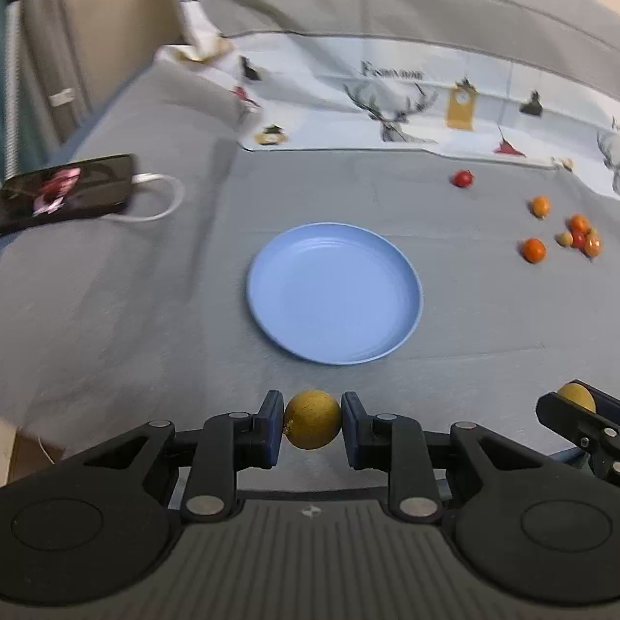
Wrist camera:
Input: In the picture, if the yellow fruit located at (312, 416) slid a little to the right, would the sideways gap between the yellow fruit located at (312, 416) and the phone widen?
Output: Yes
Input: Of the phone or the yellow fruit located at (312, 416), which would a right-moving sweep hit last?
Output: The yellow fruit
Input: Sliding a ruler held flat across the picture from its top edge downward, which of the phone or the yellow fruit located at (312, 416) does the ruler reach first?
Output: The phone
